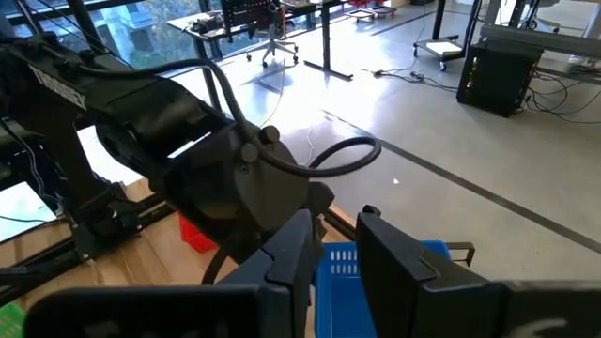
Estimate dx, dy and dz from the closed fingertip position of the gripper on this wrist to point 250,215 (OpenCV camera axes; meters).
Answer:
(-0.054, 0.017, 0.127)

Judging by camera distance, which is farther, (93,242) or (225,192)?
(93,242)

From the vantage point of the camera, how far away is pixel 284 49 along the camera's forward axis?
12.151 ft

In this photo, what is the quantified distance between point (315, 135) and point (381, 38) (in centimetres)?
244.2

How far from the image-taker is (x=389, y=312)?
0.076 m

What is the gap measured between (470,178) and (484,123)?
770mm

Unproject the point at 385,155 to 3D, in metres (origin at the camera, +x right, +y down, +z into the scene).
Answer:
(0.583, -0.104, 2.252)

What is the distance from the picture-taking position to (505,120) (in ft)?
8.243

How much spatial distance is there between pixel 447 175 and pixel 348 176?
2.151 ft

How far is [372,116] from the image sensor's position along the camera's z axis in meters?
2.669

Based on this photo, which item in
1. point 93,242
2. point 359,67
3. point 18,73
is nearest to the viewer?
point 18,73

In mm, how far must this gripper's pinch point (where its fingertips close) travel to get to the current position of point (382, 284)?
33

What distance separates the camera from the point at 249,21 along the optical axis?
7.423 feet

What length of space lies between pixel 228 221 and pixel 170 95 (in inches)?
4.73

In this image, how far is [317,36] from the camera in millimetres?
4204

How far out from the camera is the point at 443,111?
2.672 meters

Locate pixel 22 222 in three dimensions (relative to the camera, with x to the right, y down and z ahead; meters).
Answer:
(-0.696, 0.128, 0.736)

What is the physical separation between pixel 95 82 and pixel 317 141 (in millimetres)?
2139

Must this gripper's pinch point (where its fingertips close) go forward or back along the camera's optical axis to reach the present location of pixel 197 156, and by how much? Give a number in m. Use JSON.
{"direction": "forward", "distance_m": 0.137}

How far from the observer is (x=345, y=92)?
3066 millimetres

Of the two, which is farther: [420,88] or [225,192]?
[420,88]

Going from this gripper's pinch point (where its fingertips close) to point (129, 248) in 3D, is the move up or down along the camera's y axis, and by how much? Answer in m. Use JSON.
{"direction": "down", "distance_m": 0.150}

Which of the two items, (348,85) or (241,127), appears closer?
(241,127)

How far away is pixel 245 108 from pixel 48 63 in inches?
104.97

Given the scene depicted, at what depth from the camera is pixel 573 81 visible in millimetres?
2923

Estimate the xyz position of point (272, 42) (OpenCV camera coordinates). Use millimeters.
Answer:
(-415, -1561, 3740)

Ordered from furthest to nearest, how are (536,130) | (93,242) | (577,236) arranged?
(536,130)
(577,236)
(93,242)
